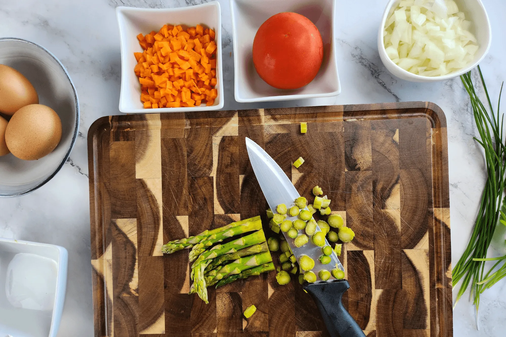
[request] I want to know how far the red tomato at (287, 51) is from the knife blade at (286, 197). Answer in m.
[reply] 0.132 m
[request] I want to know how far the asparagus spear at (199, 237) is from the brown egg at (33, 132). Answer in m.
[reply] 0.176 m
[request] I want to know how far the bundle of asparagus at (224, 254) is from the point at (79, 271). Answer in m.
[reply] 0.170 m
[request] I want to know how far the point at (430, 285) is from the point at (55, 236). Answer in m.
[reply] 0.391 m
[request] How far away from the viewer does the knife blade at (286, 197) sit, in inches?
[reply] 13.4 in
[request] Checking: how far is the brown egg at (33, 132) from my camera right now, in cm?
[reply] 32.2 cm
